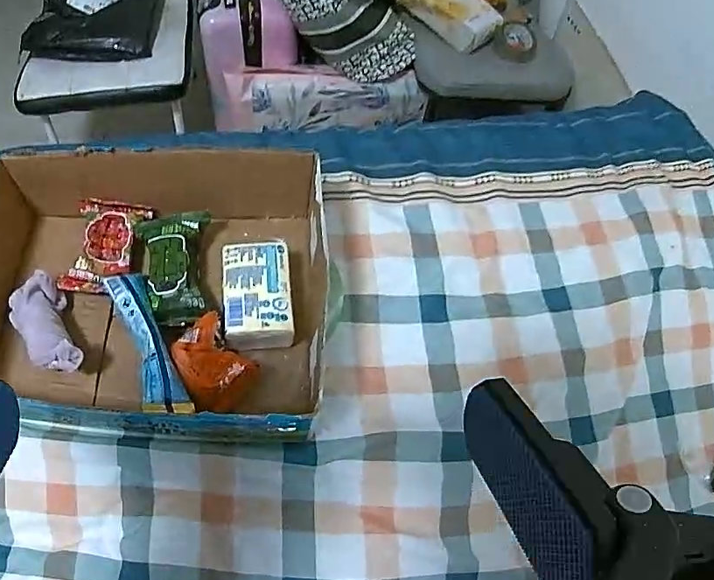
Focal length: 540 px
Which is closer: the surface at x=503, y=248, the surface at x=372, y=547?
The surface at x=372, y=547

Estimate the distance between the camera and the white-blue tissue pack.
477 mm

How far back from the lens is the lilac cloth?
439 mm

Where in the image do you see a red packet, and how far from the camera (in millimetres)?
x=108, y=240, 504 mm

